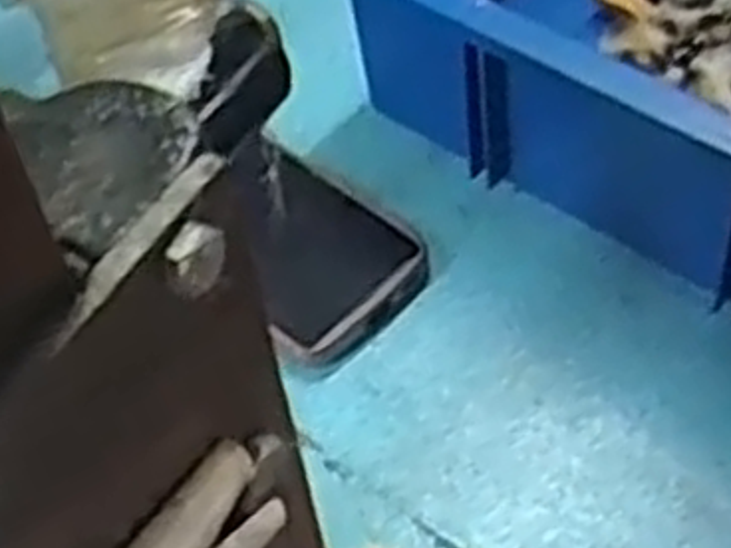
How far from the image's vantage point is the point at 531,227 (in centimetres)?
64.8

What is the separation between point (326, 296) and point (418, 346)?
0.202 feet

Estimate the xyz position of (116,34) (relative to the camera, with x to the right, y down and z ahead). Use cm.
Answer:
(-4.8, -4.7, 27.9)

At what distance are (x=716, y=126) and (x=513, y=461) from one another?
154 millimetres

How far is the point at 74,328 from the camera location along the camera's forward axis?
0.184 metres

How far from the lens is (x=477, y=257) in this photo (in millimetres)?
639

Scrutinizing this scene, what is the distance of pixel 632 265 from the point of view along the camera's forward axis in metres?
0.621

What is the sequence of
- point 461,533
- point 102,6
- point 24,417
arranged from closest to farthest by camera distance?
point 24,417 → point 102,6 → point 461,533

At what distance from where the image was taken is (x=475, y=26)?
22.48 inches

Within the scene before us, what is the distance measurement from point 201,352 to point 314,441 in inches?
14.55

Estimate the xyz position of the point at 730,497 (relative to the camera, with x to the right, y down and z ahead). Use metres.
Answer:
(0.143, 0.088, 0.549)

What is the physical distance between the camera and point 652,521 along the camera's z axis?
545mm

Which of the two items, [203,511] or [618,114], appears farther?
[618,114]

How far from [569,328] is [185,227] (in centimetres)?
43.3

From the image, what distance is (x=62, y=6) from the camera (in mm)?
275

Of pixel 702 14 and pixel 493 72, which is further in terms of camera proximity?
pixel 702 14

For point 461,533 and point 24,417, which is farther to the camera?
point 461,533

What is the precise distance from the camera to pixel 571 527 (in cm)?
54.5

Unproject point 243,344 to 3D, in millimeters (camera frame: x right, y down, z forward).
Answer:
(-19, 11, 227)

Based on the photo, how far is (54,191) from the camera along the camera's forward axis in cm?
19.9

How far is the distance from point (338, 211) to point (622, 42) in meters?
0.158

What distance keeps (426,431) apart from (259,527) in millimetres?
343

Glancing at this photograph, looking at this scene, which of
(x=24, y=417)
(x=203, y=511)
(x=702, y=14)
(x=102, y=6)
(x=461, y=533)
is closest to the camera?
(x=24, y=417)
